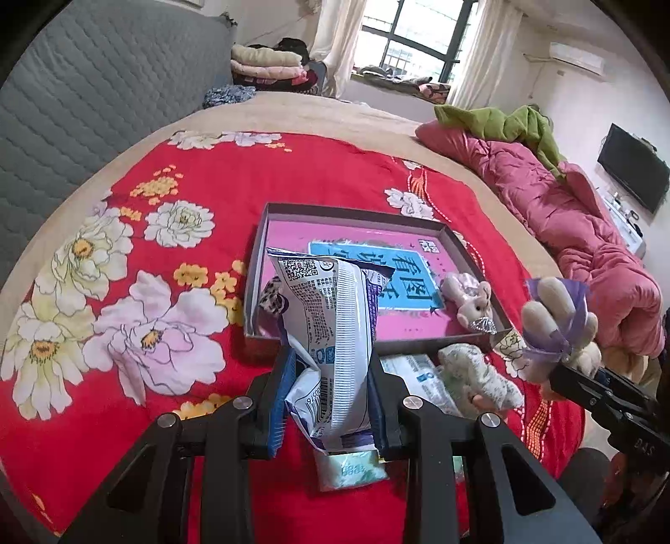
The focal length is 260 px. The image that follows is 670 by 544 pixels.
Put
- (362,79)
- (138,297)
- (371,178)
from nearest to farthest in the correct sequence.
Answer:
(138,297) < (371,178) < (362,79)

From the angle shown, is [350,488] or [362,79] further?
[362,79]

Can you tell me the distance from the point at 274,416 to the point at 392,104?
307.4cm

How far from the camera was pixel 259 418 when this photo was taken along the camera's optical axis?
0.07 metres

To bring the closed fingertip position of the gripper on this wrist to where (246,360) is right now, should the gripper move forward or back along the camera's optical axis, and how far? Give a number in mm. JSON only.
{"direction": "forward", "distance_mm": 83}

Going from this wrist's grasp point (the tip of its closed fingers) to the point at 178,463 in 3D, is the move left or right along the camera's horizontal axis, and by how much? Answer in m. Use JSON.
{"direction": "left", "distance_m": 0.044}

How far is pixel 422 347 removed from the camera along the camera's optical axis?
23.7 cm

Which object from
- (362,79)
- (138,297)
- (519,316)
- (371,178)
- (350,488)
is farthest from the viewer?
(362,79)

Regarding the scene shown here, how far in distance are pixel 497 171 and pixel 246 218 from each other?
934 millimetres

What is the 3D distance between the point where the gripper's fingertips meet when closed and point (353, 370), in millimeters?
30

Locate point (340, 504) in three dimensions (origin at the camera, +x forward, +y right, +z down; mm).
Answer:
(146, 8, 167)

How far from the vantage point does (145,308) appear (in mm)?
224

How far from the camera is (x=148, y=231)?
0.911 feet

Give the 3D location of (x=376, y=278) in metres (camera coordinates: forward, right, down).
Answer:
(0.135, 0.024, -0.005)

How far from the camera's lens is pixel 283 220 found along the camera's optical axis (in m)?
0.37

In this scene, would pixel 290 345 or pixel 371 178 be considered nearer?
pixel 290 345

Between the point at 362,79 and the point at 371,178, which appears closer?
the point at 371,178

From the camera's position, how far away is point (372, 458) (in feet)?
0.51

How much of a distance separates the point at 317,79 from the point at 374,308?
2599mm

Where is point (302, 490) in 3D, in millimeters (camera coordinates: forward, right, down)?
(149, -21, 152)

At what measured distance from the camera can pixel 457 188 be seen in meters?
0.61

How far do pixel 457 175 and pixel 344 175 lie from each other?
53.2 cm

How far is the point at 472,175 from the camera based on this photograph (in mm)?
844

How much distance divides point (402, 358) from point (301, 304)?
14.9 centimetres

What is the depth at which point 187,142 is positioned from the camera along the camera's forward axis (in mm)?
468

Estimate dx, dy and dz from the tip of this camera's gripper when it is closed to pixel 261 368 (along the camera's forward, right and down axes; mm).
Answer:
(82, -60, 37)

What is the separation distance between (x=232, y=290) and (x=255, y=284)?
2.6cm
